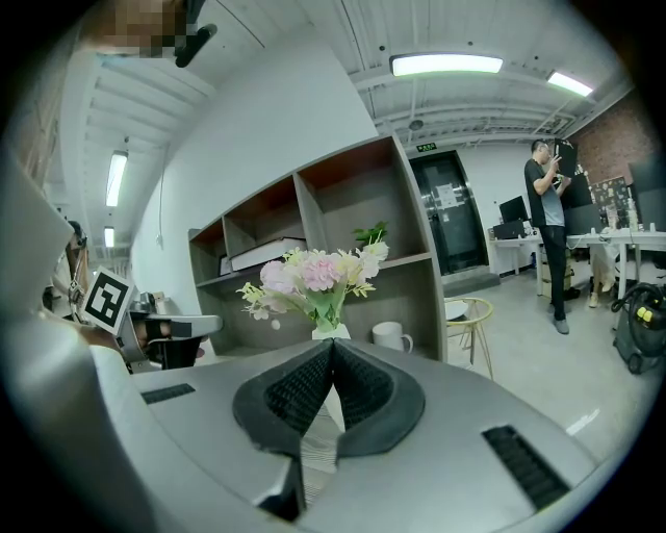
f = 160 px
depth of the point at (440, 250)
307.6 cm.
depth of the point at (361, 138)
43.7 cm.
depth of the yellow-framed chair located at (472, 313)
78.8 cm.
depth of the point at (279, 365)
6.9 cm.
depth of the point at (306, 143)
50.2 cm.
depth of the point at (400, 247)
41.6 cm.
